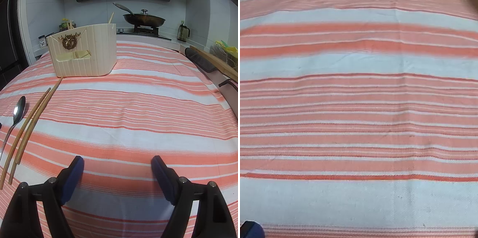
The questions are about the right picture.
Q1. From the camera, how far is the cloth at <333, 110>? In mm, please.
A1. 156 mm

Q2. How much distance separates the camera from pixel <449, 149>? In mm, please.
A2. 133 mm

Q3. Camera-to-pixel <269, 190> range? In mm, please.
A3. 121 mm

